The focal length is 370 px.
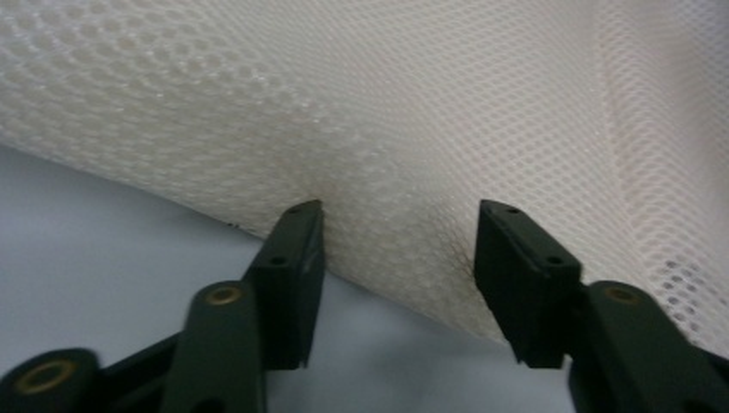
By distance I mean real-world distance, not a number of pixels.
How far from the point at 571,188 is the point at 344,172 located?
114 mm

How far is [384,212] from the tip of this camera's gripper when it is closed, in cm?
1.1

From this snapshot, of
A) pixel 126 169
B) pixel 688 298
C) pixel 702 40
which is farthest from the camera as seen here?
pixel 702 40

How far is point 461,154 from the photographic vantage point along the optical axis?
0.156 meters

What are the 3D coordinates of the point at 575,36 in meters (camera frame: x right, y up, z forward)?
(0.116, 0.093, 0.204)

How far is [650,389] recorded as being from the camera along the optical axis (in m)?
0.049

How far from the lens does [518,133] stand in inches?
6.61

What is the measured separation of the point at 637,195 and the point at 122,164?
20.0cm

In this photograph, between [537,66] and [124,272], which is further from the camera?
[537,66]

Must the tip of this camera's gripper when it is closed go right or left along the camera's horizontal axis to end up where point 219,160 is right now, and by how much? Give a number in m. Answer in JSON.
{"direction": "left", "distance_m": 0.047}

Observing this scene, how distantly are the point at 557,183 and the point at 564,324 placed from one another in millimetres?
106

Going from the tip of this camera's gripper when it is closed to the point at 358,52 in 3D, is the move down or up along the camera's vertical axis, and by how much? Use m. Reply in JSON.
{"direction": "up", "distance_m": 0.074}

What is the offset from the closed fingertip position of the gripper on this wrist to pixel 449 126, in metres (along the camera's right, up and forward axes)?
(0.027, 0.042, 0.048)

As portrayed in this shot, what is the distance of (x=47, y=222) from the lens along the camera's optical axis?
4.39 inches

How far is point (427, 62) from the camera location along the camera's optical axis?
17.2cm

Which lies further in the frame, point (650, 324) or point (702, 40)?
point (702, 40)

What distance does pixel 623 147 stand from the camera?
0.181 meters

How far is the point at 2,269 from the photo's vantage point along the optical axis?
4.11 inches

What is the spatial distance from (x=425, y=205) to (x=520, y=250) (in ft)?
0.125

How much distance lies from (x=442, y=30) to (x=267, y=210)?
13.4cm

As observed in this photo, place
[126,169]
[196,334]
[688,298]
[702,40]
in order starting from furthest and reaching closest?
[702,40] → [688,298] → [126,169] → [196,334]

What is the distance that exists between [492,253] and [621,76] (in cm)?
17.0

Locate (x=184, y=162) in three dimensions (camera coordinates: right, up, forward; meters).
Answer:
(-0.045, 0.011, 0.094)

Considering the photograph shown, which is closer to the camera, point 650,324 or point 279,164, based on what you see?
point 650,324

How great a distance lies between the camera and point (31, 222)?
110 millimetres

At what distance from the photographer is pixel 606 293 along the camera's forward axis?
0.223ft

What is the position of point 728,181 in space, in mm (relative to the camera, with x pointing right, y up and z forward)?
(179, 12, 183)
